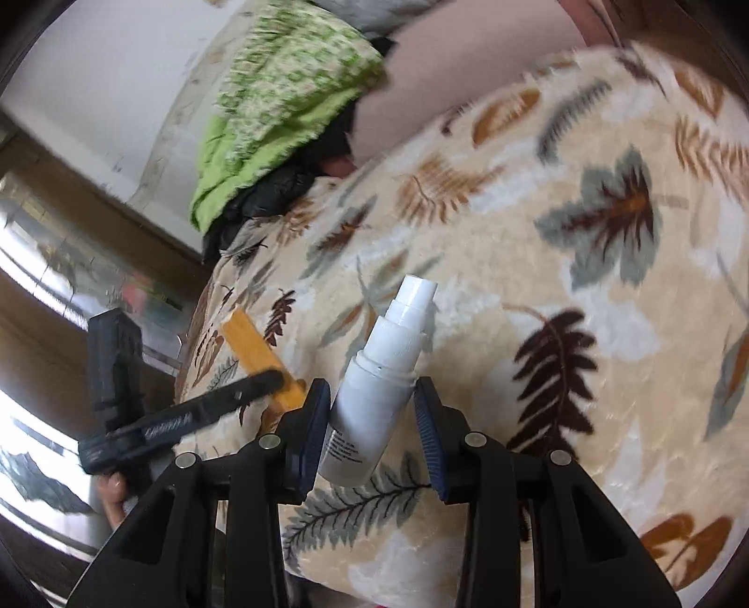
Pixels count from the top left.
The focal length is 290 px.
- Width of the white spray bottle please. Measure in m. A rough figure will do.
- 0.03 m
